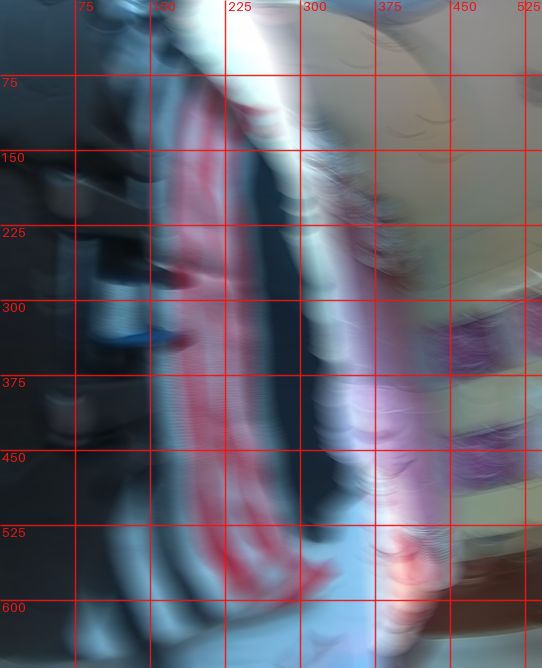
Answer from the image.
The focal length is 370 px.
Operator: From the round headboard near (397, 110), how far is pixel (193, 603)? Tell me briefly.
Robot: Roughly 1599 millimetres in a straight line.
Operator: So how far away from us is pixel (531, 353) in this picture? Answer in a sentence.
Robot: It's 1908 millimetres away.
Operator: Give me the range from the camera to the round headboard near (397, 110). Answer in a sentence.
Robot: That's 1234 millimetres.
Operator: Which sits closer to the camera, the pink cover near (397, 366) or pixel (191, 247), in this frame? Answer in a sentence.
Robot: Pixel (191, 247) is closer to the camera.
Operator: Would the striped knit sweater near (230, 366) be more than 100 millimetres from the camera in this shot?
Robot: yes
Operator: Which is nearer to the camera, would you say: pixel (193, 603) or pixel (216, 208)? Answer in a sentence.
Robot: The closer one is pixel (193, 603).
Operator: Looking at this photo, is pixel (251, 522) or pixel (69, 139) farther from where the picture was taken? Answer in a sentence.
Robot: Pixel (251, 522) is the more distant one.
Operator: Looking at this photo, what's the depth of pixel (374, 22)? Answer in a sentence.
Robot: I'd say 848 millimetres.
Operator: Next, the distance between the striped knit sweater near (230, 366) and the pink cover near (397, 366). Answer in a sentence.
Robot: That's roughly 1430 millimetres.
